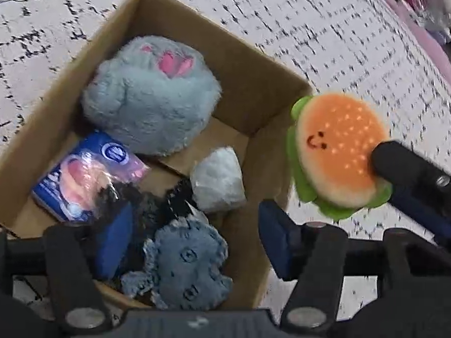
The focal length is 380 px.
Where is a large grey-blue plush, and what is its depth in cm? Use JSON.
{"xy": [153, 96], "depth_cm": 25.2}
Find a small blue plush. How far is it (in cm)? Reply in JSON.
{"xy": [187, 253], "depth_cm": 21.6}
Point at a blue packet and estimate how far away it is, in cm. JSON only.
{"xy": [100, 162], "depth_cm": 25.3}
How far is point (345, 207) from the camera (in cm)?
15.3
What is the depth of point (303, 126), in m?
0.165
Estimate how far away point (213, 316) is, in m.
0.061
